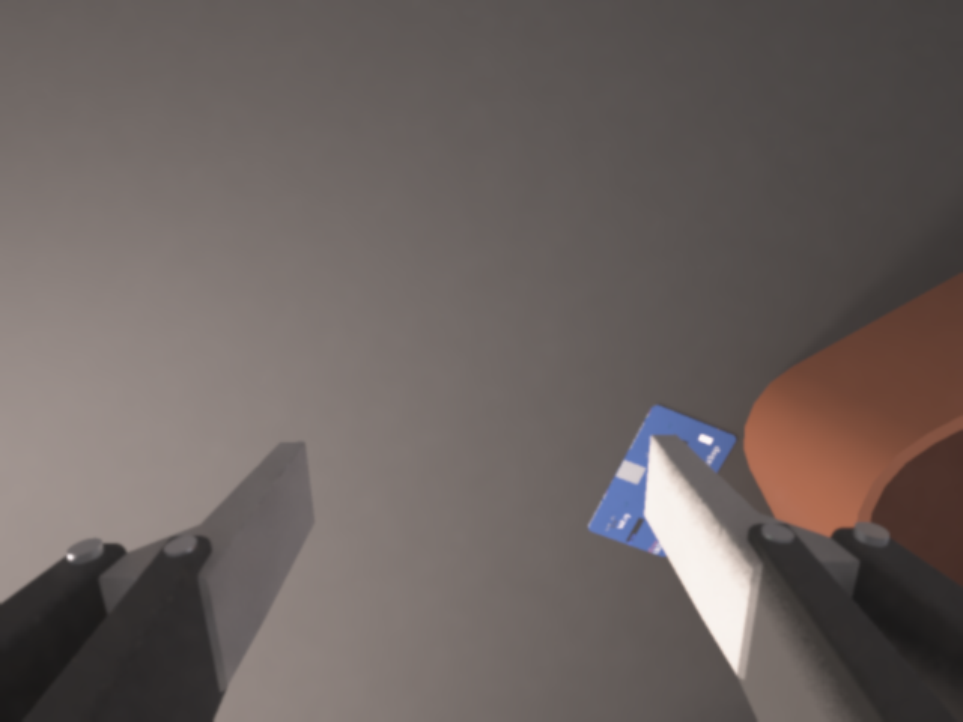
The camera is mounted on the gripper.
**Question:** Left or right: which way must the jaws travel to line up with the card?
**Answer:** Going by the photo, right.

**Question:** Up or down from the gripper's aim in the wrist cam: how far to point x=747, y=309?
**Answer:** I'd say 0.6 inches up.

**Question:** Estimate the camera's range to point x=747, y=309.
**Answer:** 10.8 inches or so.

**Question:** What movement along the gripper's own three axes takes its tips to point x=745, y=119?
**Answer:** 5.1 inches to the right, 4.2 inches up and 6.0 inches forward, gripper frame.

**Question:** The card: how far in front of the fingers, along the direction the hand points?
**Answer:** 6.0 inches more.

